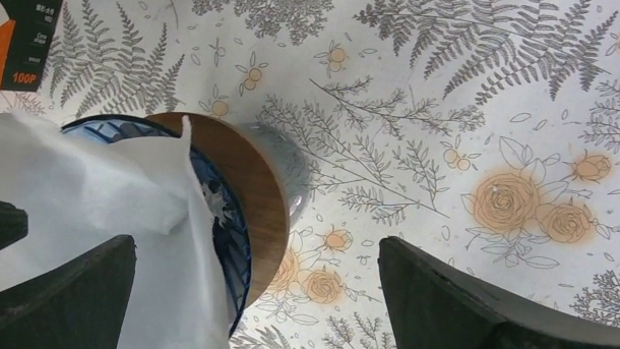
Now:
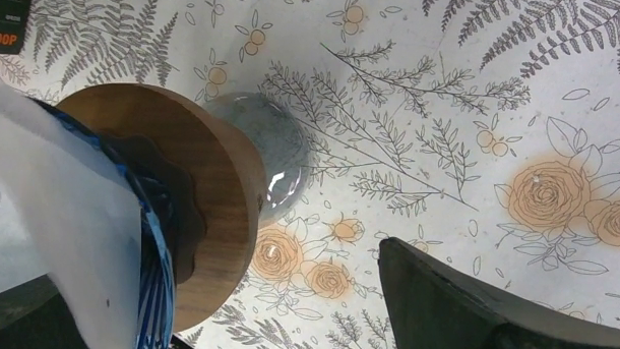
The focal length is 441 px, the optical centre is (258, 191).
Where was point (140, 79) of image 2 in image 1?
[150, 112]
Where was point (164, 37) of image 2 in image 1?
[172, 75]
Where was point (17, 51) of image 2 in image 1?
[35, 89]
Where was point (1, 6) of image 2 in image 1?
[26, 49]
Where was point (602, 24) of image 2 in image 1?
[535, 62]
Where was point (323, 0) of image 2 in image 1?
[311, 44]
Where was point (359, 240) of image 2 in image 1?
[348, 249]
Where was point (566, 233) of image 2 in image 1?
[522, 233]
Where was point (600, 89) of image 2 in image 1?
[538, 112]
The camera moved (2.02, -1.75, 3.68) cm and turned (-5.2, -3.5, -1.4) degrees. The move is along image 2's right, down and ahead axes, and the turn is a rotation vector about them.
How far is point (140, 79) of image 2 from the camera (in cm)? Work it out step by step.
Same point in image 1: (150, 112)
Lens distortion: small
Without the rotation = (150, 112) rotated by (5.2, 3.5, 1.4) degrees = (179, 69)
Parallax in x = 179 − 140 = 39 px
Pixels from centre = 179 − 258 = -79 px
Depth = (focal length × move right − pixels from centre × move ahead) / parallax = (441 × 2.02 − (-79) × 3.68) / 39 = (890.82 − (-290.72)) / 39 = 1181.54 / 39 = 30.3 cm
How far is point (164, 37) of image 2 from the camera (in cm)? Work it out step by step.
Same point in image 1: (172, 75)
Lens distortion: small
Without the rotation = (172, 75) rotated by (5.2, 3.5, 1.4) degrees = (201, 31)
Parallax in x = 201 − 164 = 37 px
Pixels from centre = 201 − 258 = -57 px
Depth = (focal length × move right − pixels from centre × move ahead) / parallax = (441 × 2.02 − (-57) × 3.68) / 37 = (890.82 − (-209.76)) / 37 = 1100.58 / 37 = 29.7 cm
